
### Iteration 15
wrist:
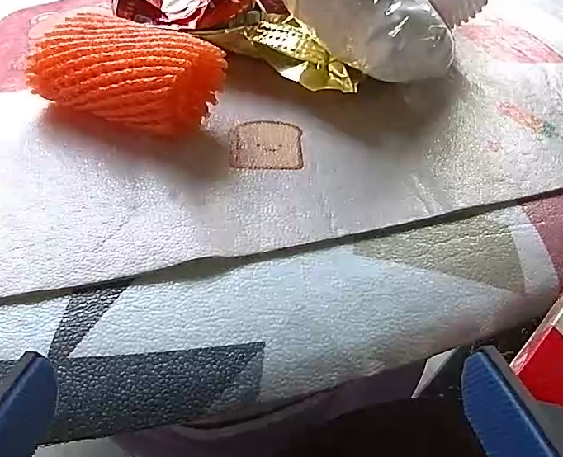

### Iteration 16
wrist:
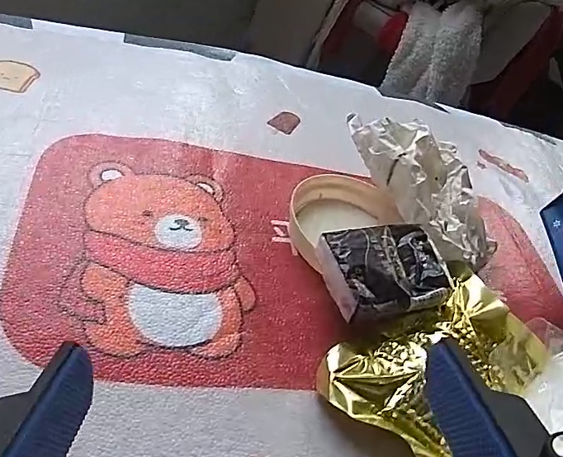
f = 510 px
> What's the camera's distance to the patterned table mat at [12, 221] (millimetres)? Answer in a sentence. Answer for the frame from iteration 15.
Its depth is about 218 millimetres.
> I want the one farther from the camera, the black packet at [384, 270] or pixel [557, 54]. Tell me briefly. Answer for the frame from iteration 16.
Looks like pixel [557, 54].
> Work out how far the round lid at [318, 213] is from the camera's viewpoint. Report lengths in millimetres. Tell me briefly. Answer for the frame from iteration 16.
Depth: 328 millimetres.
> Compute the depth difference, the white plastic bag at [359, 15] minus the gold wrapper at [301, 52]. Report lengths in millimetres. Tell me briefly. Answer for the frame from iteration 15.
About -56 millimetres.
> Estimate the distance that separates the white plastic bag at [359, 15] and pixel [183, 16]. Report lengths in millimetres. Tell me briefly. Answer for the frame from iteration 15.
Somewhere around 131 millimetres.
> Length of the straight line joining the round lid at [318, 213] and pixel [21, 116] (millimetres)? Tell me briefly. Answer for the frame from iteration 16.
Roughly 209 millimetres.
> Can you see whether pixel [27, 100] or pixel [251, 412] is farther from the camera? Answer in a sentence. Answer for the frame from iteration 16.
Pixel [27, 100] is the farther one.
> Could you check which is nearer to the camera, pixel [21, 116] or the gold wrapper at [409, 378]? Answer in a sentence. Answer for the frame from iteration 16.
The gold wrapper at [409, 378] is the nearer one.
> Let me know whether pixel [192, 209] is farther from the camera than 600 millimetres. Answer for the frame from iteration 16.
no
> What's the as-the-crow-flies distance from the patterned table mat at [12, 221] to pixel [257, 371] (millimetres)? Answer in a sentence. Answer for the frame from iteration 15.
I'd say 136 millimetres.
